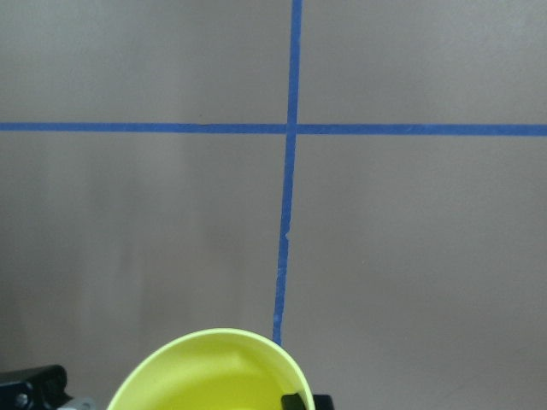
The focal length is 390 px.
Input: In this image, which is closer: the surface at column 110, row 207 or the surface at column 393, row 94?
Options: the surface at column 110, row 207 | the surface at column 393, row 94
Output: the surface at column 393, row 94
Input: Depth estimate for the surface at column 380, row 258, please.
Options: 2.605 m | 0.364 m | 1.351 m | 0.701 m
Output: 0.364 m
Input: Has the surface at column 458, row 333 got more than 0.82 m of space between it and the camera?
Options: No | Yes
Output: No
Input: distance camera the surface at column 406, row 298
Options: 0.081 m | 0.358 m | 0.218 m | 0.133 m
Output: 0.358 m
